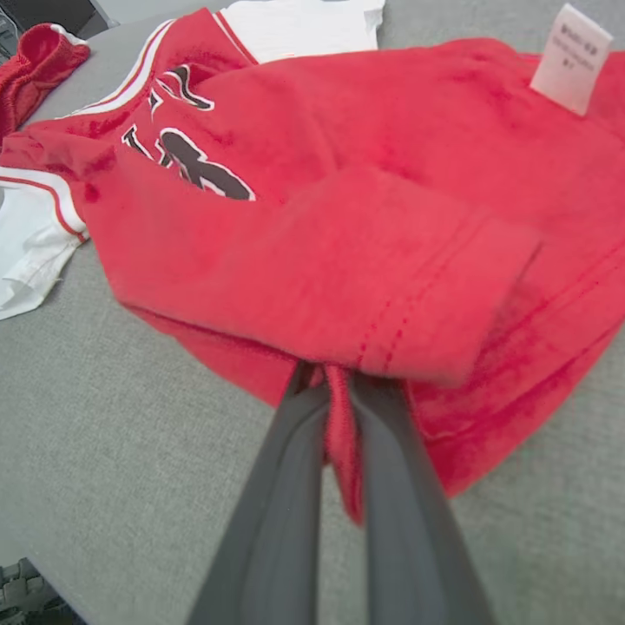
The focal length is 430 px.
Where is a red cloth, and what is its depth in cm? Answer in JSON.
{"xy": [0, 96], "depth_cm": 41.0}
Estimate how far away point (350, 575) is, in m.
0.133
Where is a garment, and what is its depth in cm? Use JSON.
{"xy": [355, 211], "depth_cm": 11.0}
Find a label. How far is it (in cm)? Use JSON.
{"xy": [575, 53], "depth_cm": 14.2}
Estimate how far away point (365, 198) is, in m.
0.111
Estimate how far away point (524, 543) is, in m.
0.120
